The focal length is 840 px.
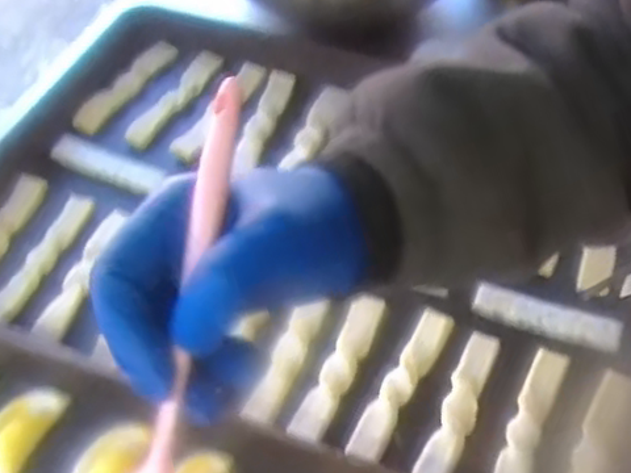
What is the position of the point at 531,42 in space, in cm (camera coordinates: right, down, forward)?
(10.5, -9.4, 41.3)

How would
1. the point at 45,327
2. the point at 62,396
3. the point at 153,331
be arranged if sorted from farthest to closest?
1. the point at 45,327
2. the point at 62,396
3. the point at 153,331

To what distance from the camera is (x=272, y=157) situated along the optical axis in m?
0.785

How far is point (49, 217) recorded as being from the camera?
2.412 feet

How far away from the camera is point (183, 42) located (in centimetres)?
84.4

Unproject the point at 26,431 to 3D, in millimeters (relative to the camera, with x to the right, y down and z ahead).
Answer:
(-203, 138, 593)

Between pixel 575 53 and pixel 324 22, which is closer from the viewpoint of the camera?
pixel 575 53

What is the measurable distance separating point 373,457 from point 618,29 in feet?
1.118

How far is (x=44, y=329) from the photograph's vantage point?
68.2cm

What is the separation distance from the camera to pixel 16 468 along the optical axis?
23.09 inches

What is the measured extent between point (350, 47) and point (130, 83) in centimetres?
21.5

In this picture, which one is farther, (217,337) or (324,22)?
(324,22)

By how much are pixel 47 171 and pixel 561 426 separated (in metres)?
0.492

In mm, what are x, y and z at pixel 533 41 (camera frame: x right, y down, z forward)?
(106, -95, 413)

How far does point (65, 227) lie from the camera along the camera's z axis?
73.1 cm

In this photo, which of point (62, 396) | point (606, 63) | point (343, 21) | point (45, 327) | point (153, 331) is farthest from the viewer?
point (343, 21)

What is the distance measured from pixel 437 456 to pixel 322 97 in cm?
36.9

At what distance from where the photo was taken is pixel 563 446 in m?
0.584

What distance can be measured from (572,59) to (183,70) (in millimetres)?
515

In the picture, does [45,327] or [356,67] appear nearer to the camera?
[45,327]

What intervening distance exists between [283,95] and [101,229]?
22.8cm

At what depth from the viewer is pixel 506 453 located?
588mm

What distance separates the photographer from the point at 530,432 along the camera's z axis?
593mm
